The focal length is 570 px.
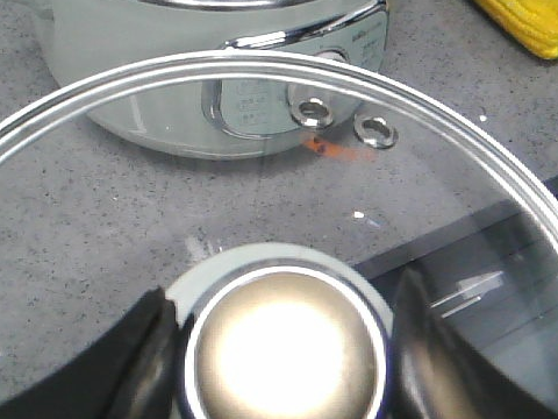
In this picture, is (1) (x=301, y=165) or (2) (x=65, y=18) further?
(1) (x=301, y=165)

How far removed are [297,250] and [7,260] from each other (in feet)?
0.921

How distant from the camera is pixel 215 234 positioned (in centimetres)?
36.2

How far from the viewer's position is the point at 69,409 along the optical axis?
2.99 inches

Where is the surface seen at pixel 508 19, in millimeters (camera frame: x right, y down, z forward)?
(194, -160, 478)

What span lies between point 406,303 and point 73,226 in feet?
0.962

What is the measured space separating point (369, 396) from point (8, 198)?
0.329 metres

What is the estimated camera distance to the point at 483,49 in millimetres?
484

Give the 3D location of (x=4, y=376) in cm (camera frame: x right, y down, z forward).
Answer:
(-14.4, 8.7, 30.5)

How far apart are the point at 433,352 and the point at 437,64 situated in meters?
0.413

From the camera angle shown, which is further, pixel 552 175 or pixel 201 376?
pixel 552 175

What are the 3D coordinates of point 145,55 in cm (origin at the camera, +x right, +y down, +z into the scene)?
(-7.1, -8.2, 30.7)

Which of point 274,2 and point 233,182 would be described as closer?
point 274,2

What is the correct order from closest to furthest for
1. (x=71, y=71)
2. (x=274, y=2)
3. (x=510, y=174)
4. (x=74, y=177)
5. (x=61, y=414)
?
(x=61, y=414)
(x=510, y=174)
(x=274, y=2)
(x=71, y=71)
(x=74, y=177)

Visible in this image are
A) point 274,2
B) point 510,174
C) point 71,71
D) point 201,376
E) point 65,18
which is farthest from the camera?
point 71,71

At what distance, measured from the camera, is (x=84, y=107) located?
193mm

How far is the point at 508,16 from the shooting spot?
1.567 feet

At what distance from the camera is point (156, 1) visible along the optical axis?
283 mm

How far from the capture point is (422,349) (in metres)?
0.099

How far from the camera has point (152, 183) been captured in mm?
382

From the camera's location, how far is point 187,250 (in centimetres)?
35.4

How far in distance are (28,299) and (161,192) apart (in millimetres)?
102

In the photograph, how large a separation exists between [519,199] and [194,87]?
187 millimetres
